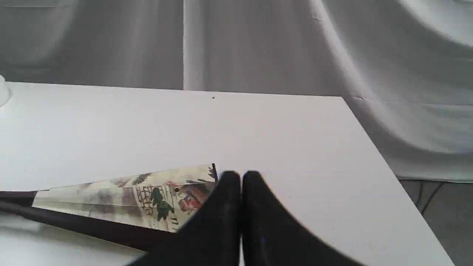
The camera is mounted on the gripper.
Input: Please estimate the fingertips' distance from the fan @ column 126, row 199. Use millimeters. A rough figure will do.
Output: Approx. 286 millimeters
